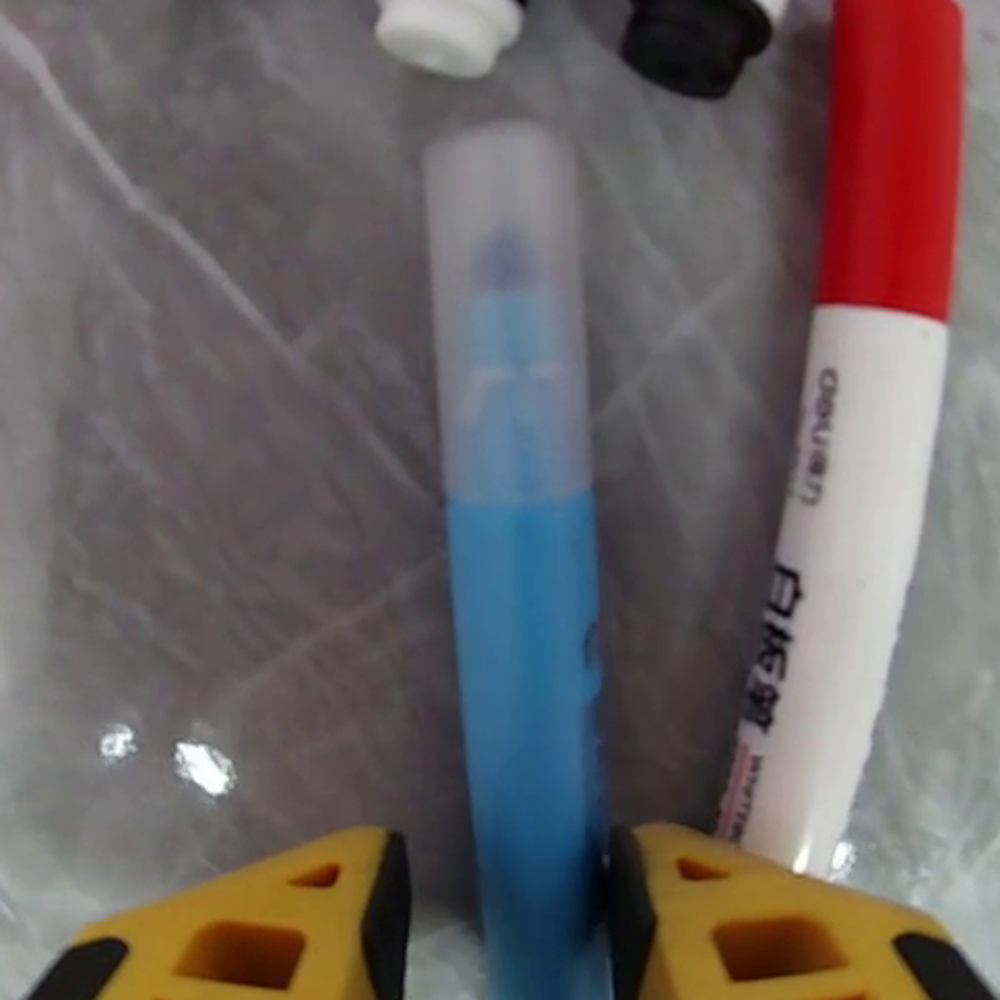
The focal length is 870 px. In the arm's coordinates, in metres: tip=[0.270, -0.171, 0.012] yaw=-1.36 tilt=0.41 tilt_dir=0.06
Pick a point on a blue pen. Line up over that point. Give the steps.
Blue pen: pixel (527, 608)
Going straight down, the gripper lands at: (538, 857)
Gap right in the picture ~ -0.002 m
Gap up in the picture ~ 0.032 m
Picture right, in the arm's axes = (cos(yaw), sin(yaw)) = (cos(-1.36), sin(-1.36)) = (0.209, -0.978)
Picture up, in the arm's axes = (-sin(yaw), cos(yaw)) = (0.978, 0.209)
Move = gap right * picture right + gap up * picture up = -0.002 * (0.209, -0.978) + 0.032 * (0.978, 0.209) = (0.031, 0.009) m
New position = tip + move = (0.270, -0.171) + (0.031, 0.009) = (0.301, -0.162) m
Distance to move = sqrt(0.031**2 + 0.009**2) = 0.032 m
Lined up already (within 0.02 m)? 0.032 >= 0.02, so no
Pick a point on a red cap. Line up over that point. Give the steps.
Red cap: pixel (891, 145)
Going straight down, the gripper lands at: (538, 857)
Gap right in the picture ~ 0.035 m
Gap up in the picture ~ 0.079 m
Picture right, in the arm's axes = (cos(yaw), sin(yaw)) = (cos(-1.36), sin(-1.36)) = (0.209, -0.978)
Picture up, in the arm's axes = (-sin(yaw), cos(yaw)) = (0.978, 0.209)
Move = gap right * picture right + gap up * picture up = 0.035 * (0.209, -0.978) + 0.079 * (0.978, 0.209) = (0.085, -0.018) m
New position = tip + move = (0.270, -0.171) + (0.085, -0.018) = (0.355, -0.189) m
Distance to move = sqrt(0.085**2 + (-0.018)**2) = 0.087 m
Lined up already (within 0.02 m)? 0.087 >= 0.02, so no
